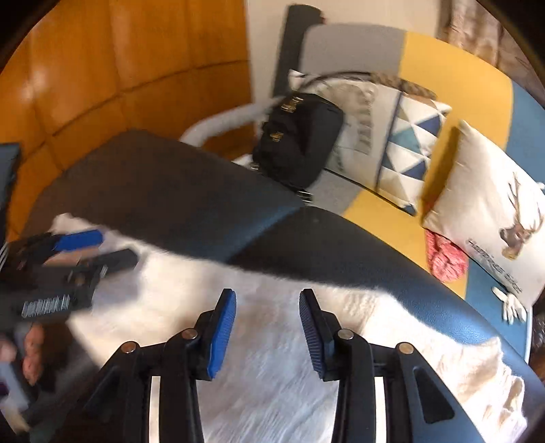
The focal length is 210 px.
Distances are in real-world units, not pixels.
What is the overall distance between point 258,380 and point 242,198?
190 millimetres

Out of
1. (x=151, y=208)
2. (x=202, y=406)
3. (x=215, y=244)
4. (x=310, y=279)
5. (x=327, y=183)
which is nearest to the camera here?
(x=202, y=406)

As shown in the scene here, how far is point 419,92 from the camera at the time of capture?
319 mm

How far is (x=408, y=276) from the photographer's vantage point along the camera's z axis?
158 millimetres

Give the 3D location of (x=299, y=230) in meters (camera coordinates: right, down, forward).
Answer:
(0.031, -0.007, 0.205)

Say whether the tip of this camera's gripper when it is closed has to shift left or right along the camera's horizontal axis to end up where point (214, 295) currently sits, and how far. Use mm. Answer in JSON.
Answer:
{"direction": "left", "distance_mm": 42}

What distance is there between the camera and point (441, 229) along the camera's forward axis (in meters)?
0.390

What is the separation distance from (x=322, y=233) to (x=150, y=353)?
175 millimetres

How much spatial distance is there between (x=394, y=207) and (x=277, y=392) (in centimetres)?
54.2

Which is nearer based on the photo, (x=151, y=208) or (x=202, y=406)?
(x=202, y=406)

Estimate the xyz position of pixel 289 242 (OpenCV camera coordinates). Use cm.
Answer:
(1.9, 0.4, 19.5)

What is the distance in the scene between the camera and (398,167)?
0.416 metres

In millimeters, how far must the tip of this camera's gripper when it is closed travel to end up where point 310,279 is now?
49

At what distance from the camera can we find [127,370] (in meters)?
0.050

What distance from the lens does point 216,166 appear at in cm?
29.4

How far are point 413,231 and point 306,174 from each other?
309 mm

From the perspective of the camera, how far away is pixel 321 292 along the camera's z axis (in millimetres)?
153

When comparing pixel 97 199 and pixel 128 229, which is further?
pixel 97 199

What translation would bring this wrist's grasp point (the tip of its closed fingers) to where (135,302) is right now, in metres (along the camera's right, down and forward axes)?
(-0.109, 0.016, 0.010)

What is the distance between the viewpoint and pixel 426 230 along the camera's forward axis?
0.431m

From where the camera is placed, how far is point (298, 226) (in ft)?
0.686

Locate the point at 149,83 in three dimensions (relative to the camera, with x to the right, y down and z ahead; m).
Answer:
(-0.517, -0.666, 0.613)

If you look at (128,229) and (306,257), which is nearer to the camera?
(306,257)

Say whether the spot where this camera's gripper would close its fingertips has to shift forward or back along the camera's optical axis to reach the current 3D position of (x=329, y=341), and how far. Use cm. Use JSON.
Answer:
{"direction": "back", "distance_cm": 5.8}

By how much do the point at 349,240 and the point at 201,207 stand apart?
0.166 meters

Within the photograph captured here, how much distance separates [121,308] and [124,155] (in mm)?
422

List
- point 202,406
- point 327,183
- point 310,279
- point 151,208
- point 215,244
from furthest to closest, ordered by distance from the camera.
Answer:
point 327,183 → point 151,208 → point 215,244 → point 310,279 → point 202,406
